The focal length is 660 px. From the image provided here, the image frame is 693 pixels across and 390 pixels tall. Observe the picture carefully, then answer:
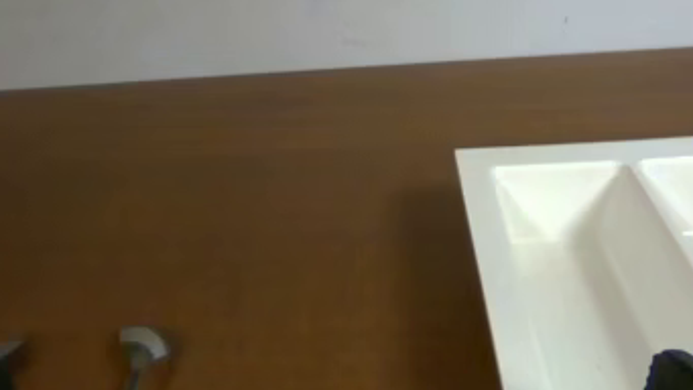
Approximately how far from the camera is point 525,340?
0.260 metres

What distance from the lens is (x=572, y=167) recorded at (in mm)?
361

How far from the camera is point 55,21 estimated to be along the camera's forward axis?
0.596 m

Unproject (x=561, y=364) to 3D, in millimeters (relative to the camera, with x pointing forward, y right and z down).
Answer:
(314, 101, 79)

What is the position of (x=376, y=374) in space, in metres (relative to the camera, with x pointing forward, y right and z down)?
(0.316, 0.014, 0.084)

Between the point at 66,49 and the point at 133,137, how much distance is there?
0.482 feet

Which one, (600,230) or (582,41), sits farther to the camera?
(582,41)

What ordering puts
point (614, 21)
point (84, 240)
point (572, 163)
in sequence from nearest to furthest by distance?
point (572, 163) → point (84, 240) → point (614, 21)

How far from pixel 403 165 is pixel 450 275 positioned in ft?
0.390

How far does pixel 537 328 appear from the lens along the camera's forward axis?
0.333 metres

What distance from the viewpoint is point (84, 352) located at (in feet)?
1.119

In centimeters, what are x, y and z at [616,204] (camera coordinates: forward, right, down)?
(36.2, 14.7, 0.5)

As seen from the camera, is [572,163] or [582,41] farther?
[582,41]

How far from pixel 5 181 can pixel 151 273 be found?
0.607ft

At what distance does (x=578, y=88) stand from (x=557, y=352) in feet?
0.939

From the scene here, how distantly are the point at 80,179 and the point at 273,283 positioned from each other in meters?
0.199

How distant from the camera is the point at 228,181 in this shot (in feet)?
1.532

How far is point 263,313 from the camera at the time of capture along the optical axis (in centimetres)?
35.5

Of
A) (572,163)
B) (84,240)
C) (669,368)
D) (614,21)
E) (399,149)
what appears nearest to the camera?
(669,368)

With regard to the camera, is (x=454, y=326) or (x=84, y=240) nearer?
(x=454, y=326)

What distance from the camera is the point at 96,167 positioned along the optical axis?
499mm

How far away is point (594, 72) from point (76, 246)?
0.432 m

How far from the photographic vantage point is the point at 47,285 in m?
0.386
